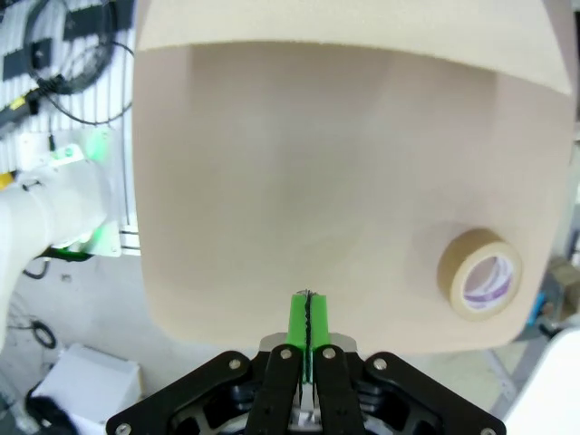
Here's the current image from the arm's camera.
As seen in the photo, which lies farther from the camera: point (459, 250) or point (222, 305)? Use a full sentence. -> Between point (459, 250) and point (222, 305), the greater distance from the camera belongs to point (222, 305).
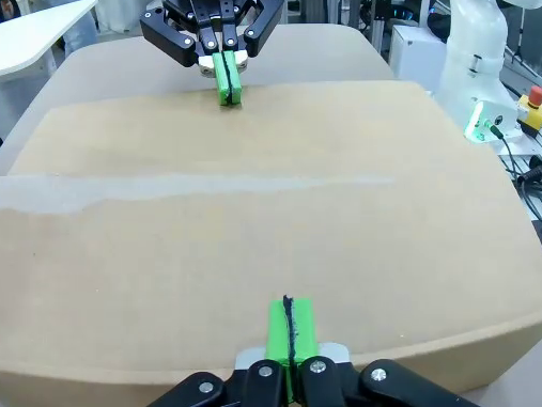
As seen in the photo, which lies farther from the camera: point (134, 344) or point (242, 263)? Use a full sentence. -> Between point (134, 344) and point (242, 263), the greater distance from the camera belongs to point (242, 263).
